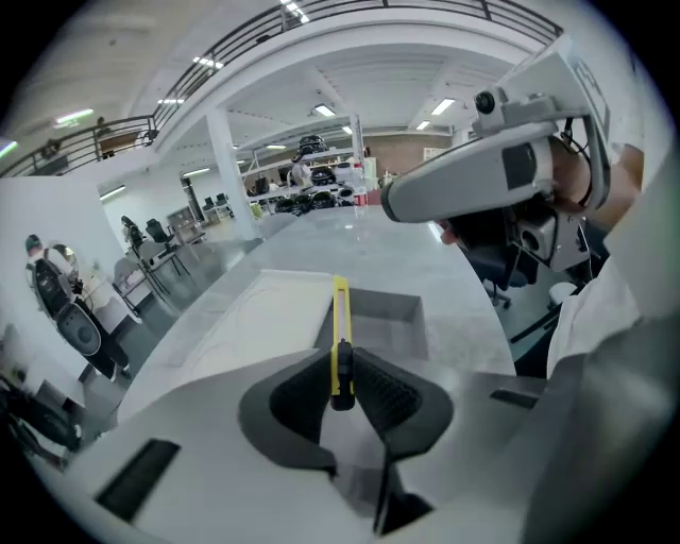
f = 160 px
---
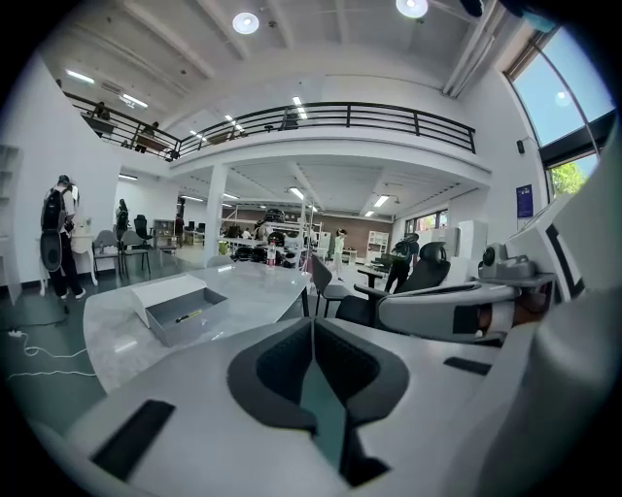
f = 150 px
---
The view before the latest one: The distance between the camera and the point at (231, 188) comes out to 86 inches.
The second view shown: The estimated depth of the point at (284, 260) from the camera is 106 inches.
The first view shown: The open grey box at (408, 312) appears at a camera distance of 9 inches.
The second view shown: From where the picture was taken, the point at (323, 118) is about 88 inches away.
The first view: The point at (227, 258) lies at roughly 92 inches from the camera.
